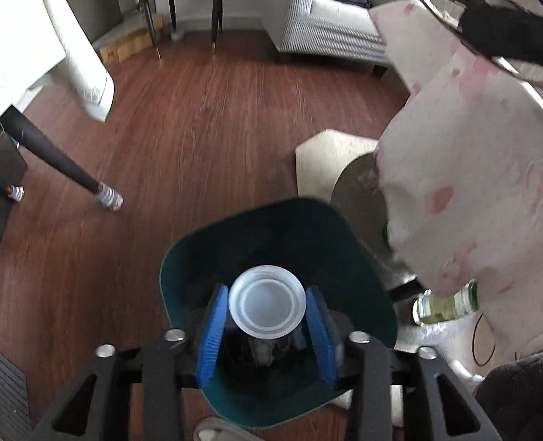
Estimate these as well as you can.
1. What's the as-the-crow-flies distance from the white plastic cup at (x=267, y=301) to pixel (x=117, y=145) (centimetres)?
About 78.4 cm
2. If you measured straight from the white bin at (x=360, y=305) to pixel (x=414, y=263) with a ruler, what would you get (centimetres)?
No white bin in this image
